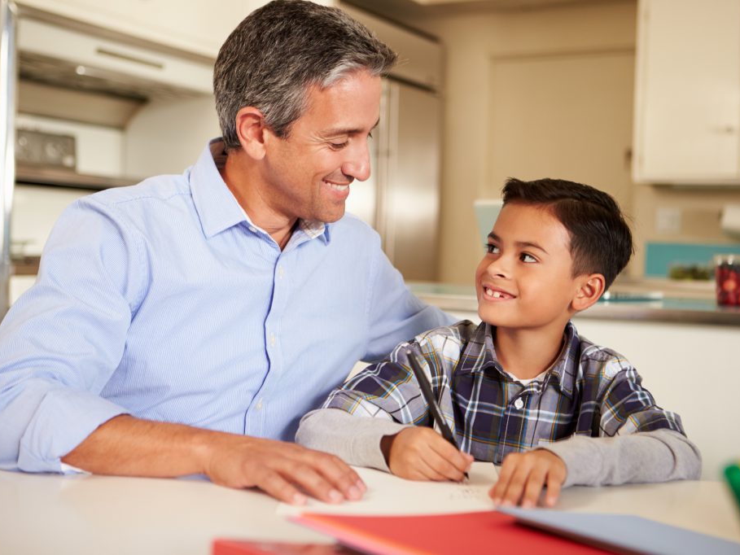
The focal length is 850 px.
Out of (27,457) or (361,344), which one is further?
(361,344)

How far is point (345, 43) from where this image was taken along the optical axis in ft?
4.00

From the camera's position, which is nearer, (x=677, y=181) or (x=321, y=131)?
(x=321, y=131)

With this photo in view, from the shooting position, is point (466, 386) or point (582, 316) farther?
point (582, 316)

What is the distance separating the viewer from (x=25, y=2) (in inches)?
112

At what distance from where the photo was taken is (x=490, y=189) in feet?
18.2

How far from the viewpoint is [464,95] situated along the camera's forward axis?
5.53 metres

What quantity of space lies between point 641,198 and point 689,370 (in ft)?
9.63

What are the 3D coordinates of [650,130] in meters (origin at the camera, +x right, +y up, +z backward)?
(1.45, 0.76, -4.39)

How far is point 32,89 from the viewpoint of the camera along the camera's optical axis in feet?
11.1

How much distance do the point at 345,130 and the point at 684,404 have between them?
3.91ft

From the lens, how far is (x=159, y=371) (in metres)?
1.21

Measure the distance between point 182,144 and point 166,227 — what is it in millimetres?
2730

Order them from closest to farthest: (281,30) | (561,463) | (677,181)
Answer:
(561,463), (281,30), (677,181)

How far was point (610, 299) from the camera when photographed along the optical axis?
86.5 inches

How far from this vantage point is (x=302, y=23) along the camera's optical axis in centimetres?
121

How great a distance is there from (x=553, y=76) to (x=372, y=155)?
4.59 ft

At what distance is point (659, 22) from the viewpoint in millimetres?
4328

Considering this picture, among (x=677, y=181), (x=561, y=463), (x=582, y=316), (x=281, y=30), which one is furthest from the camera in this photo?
(x=677, y=181)

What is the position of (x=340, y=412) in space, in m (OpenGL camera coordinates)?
(-0.04, -0.18, -1.17)

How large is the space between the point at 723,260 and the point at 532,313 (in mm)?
1188

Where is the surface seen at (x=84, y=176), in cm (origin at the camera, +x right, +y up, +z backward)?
(-109, 38, -326)

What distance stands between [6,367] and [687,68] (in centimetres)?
405
